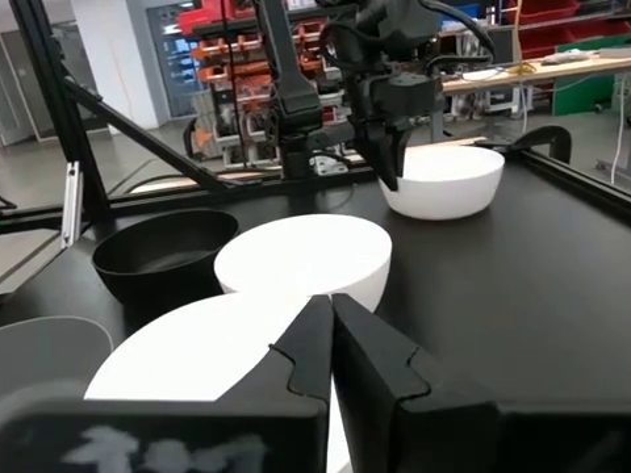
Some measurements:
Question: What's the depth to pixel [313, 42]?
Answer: Depth: 217.0 cm.

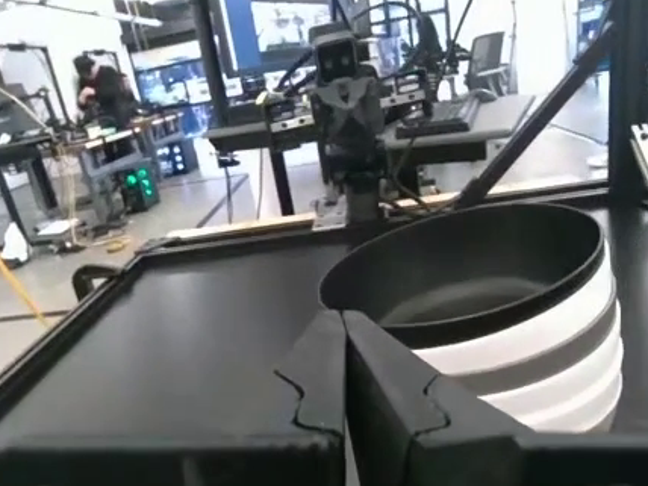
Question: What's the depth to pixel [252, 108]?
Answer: Depth: 130.3 cm.

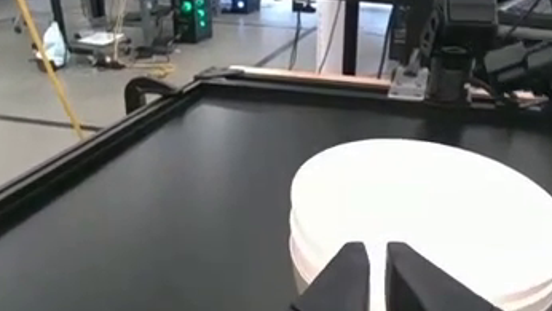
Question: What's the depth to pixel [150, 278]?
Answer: Depth: 38.3 cm.

